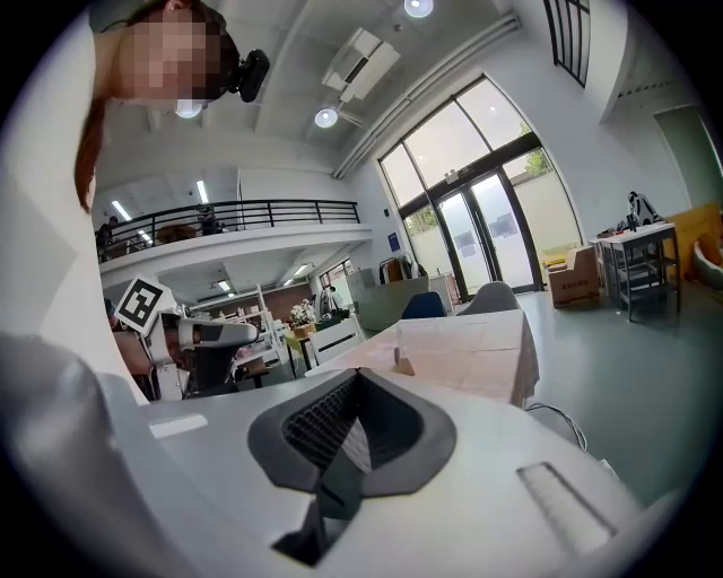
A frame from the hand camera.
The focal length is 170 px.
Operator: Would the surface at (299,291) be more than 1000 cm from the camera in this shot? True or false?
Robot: false
